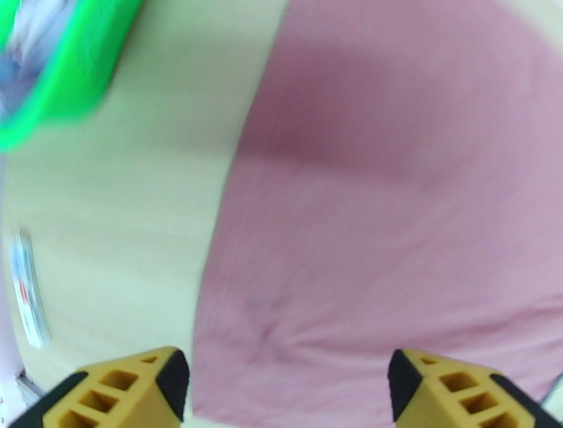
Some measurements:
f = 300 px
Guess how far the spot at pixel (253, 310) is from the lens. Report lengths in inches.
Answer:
The depth is 8.4 inches.
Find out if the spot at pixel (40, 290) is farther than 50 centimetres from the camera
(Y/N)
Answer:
N.
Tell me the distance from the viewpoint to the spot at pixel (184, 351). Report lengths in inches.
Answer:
8.7 inches.
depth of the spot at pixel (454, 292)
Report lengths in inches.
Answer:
The camera is 8.1 inches from the spot at pixel (454, 292).
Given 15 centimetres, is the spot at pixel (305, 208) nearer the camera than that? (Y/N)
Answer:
N.
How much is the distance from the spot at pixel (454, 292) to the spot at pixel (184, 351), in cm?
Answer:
About 22.9 centimetres.
